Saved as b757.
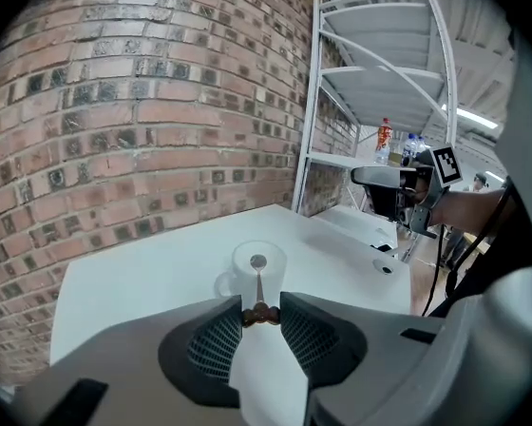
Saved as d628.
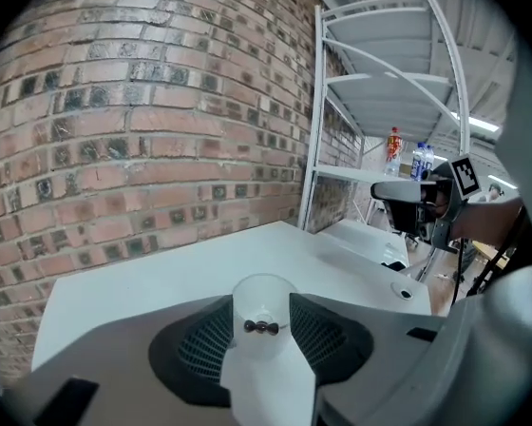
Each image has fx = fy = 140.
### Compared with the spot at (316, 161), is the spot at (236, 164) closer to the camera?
yep

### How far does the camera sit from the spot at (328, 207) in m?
about 1.050 meters

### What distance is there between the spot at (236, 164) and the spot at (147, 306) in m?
about 0.427 meters

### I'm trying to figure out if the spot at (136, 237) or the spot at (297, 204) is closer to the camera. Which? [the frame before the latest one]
the spot at (136, 237)

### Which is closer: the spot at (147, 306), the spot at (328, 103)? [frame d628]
the spot at (147, 306)

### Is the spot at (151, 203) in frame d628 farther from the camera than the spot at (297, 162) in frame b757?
nope

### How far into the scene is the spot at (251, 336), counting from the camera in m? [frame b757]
about 0.174 meters

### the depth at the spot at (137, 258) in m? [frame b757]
about 0.272 meters

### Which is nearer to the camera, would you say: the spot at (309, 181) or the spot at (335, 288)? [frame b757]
the spot at (335, 288)

